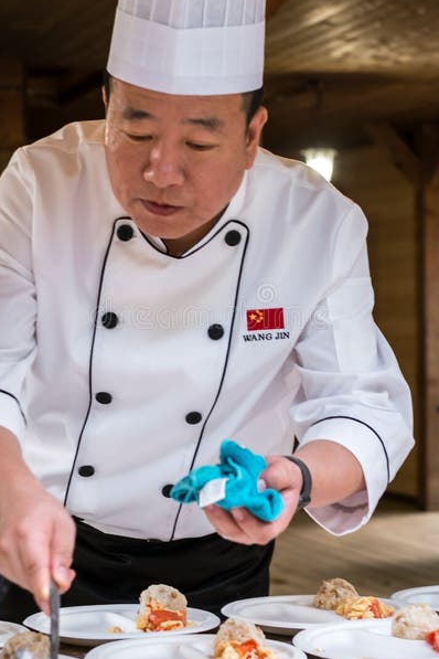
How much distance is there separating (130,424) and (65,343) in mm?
157

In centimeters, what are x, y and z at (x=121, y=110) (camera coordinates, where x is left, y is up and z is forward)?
(12, 28, 157)

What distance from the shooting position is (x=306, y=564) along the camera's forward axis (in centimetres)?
667

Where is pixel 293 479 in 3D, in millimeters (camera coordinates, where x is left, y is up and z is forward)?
(-89, -179, 1500)

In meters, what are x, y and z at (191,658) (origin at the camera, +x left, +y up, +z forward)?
(0.03, -0.40, 1.53)

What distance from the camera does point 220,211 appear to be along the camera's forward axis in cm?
172

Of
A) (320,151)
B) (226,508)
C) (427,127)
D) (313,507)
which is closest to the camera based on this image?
(226,508)

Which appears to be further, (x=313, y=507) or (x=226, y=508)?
(x=313, y=507)

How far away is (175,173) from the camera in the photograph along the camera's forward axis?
1.53 metres

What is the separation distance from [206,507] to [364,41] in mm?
5407

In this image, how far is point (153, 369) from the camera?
1.87 m

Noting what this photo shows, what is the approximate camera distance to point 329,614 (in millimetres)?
1758

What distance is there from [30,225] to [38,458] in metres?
0.36

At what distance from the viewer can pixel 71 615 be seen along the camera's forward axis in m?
1.72

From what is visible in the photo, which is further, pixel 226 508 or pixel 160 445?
pixel 160 445

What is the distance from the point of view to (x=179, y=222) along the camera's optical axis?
1591mm

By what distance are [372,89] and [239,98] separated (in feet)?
21.2

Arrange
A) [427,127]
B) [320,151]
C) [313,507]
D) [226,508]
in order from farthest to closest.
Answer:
[427,127], [320,151], [313,507], [226,508]

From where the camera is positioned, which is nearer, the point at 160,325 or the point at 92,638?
the point at 92,638

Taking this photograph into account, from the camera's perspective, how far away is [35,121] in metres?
9.10

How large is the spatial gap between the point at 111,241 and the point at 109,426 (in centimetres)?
28

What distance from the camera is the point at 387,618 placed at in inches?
67.4

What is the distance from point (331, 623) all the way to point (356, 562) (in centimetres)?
516
